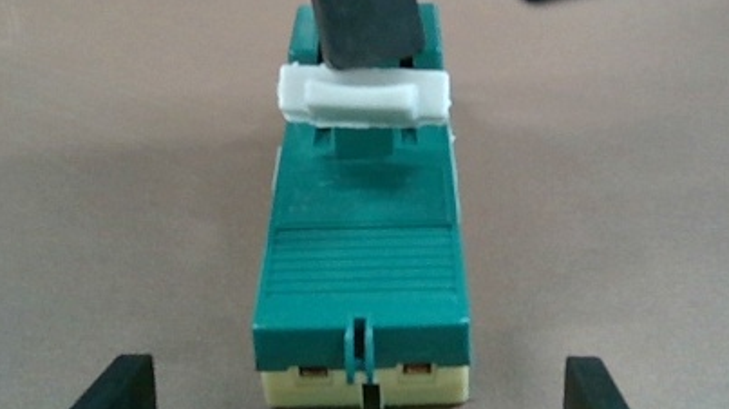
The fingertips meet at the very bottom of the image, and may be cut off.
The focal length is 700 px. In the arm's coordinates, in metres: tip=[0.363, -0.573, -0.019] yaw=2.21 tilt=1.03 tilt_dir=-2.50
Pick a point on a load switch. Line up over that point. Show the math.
Load switch: pixel (360, 252)
Spot straight below the gripper: (359, 399)
Gap right in the picture: about 0.002 m
Gap up in the picture: about 0.011 m
Picture right, in the arm's axes = (cos(yaw), sin(yaw)) = (cos(2.21), sin(2.21)) = (-0.597, 0.803)
Picture up, in the arm's axes = (-sin(yaw), cos(yaw)) = (-0.803, -0.597)
Move = gap right * picture right + gap up * picture up = 0.002 * (-0.597, 0.803) + 0.011 * (-0.803, -0.597) = (-0.010, -0.005) m
Goal = tip + move = (0.363, -0.573) + (-0.010, -0.005) = (0.353, -0.578) m
Length of the move = sqrt((-0.010)^2 + (-0.005)^2) = 0.011 m
Already lined up (within 0.02 m)? 0.011 < 0.02, so yes
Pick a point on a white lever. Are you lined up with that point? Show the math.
White lever: pixel (360, 95)
Spot straight below the gripper: (359, 399)
Gap right in the picture: about 0.002 m
Gap up in the picture: about 0.037 m
Picture right, in the arm's axes = (cos(yaw), sin(yaw)) = (cos(2.21), sin(2.21)) = (-0.597, 0.803)
Picture up, in the arm's axes = (-sin(yaw), cos(yaw)) = (-0.803, -0.597)
Move = gap right * picture right + gap up * picture up = 0.002 * (-0.597, 0.803) + 0.037 * (-0.803, -0.597) = (-0.031, -0.020) m
Goal = tip + move = (0.363, -0.573) + (-0.031, -0.020) = (0.332, -0.593) m
Length of the move = sqrt((-0.031)^2 + (-0.020)^2) = 0.037 m
Lined up (within 0.02 m)? 0.037 >= 0.02, so no
